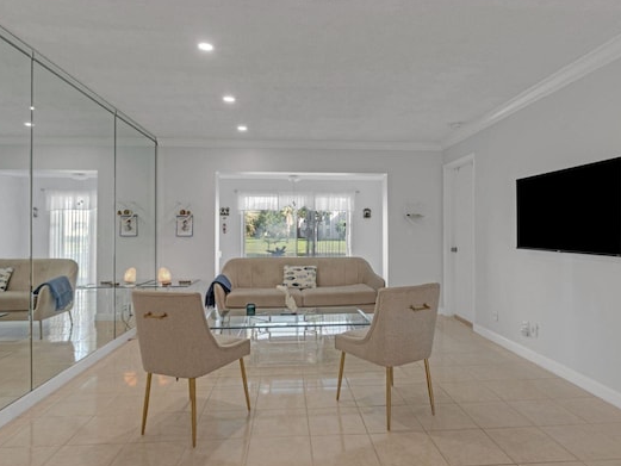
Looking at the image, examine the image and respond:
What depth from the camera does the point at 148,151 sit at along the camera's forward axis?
212 inches

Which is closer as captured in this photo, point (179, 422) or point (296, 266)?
point (179, 422)

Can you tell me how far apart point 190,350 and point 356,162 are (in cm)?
414

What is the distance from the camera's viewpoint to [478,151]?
4.94 meters

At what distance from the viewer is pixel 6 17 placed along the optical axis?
249 centimetres

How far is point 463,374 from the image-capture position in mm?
3562

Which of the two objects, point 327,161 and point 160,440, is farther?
point 327,161

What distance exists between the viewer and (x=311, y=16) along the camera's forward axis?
2.48 m

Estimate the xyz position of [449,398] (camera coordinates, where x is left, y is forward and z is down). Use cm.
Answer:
(-101, 305, 120)

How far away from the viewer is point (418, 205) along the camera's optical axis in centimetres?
602

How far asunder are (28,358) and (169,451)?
136 cm

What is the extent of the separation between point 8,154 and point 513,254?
4.36 metres

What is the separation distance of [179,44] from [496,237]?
3614 millimetres

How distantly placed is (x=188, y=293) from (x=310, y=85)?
7.04 ft

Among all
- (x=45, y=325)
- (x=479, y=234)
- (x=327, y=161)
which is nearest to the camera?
(x=45, y=325)

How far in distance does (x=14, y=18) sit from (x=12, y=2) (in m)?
0.20

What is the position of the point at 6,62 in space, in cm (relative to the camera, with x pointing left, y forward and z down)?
(199, 271, -111)

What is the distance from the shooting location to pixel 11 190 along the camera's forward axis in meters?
2.76

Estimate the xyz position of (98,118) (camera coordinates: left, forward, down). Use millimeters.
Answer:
(2050, 4017, -1106)

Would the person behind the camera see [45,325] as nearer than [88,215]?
Yes

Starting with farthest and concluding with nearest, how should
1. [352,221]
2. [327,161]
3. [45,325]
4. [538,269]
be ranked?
[352,221]
[327,161]
[538,269]
[45,325]

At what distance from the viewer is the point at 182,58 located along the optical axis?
3.08m

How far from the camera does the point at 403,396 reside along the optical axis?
310 cm
